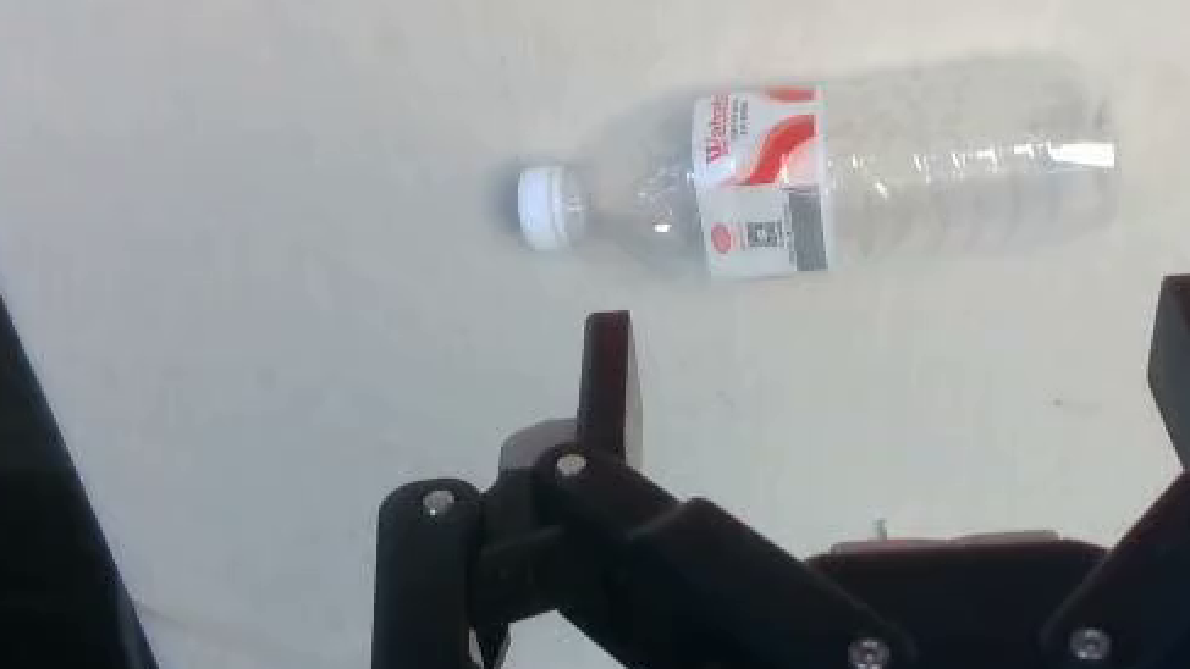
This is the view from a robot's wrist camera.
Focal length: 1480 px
the bottle longest dimension	22 cm
the bottle - width	7 cm
the printed red-and-white label width (real)	5 cm
